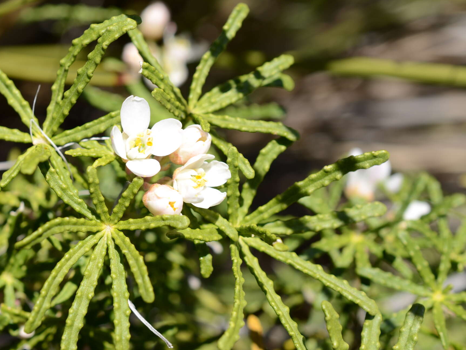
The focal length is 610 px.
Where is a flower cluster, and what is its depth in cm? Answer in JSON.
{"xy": [177, 152], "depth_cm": 15.5}
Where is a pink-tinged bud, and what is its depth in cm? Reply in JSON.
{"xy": [191, 144], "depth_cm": 15.3}
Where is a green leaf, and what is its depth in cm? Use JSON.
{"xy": [316, 183], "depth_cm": 15.8}
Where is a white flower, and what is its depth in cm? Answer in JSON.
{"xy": [143, 137], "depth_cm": 15.2}
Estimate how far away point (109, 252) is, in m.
0.146
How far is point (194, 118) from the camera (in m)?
0.164
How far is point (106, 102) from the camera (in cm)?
21.2
